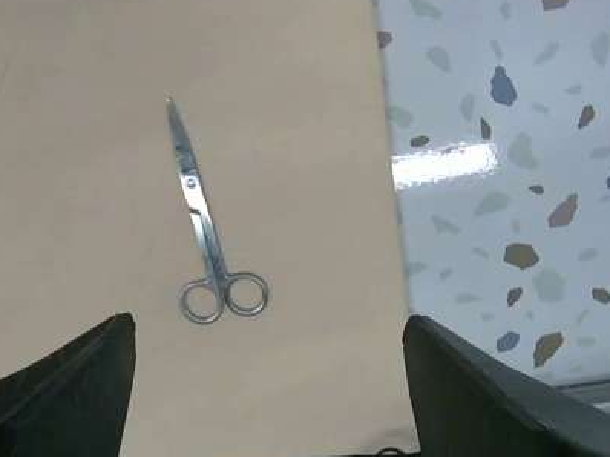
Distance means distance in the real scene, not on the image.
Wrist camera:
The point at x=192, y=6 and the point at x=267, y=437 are 10.7 inches apart.
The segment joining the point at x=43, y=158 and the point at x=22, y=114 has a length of 1.0 inches.
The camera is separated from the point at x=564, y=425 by 3.2 inches.
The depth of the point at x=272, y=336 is 14.8 inches.
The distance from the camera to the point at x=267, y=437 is 15.7 inches.
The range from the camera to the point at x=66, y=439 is 3.8 inches.
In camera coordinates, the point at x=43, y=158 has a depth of 13.4 inches.
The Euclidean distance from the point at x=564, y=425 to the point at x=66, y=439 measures 3.0 inches.
